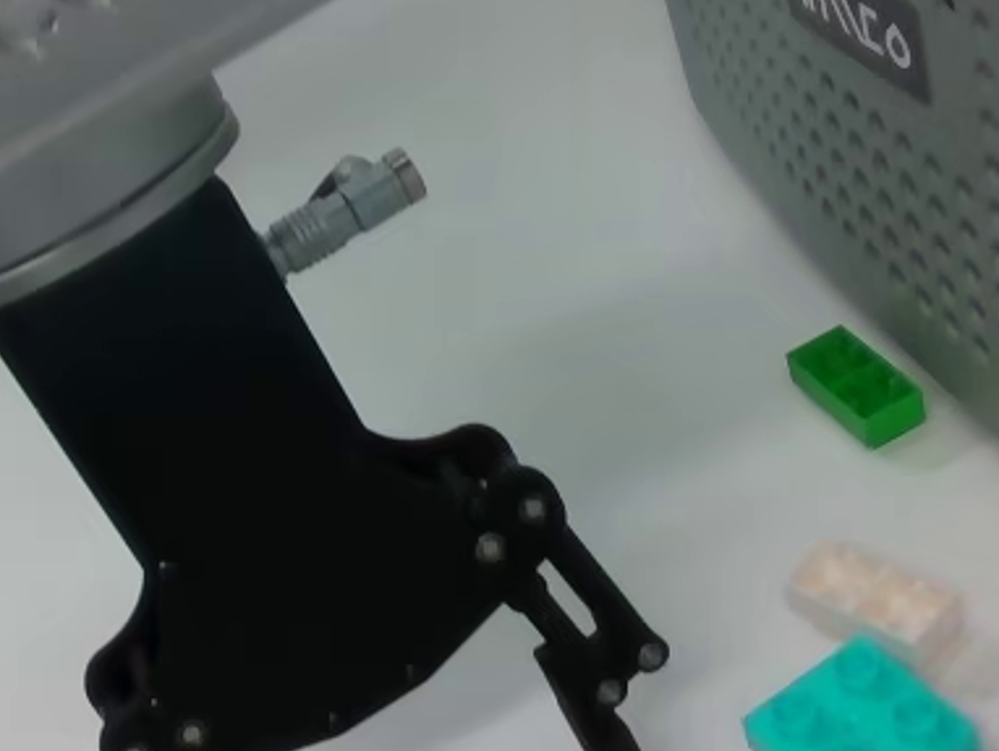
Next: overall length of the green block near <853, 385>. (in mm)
32 millimeters
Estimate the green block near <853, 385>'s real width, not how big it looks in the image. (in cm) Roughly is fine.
2 centimeters
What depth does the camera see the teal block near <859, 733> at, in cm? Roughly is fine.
31 centimeters
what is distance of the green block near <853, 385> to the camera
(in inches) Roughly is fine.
15 inches
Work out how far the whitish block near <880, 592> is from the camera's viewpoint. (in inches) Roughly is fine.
13 inches
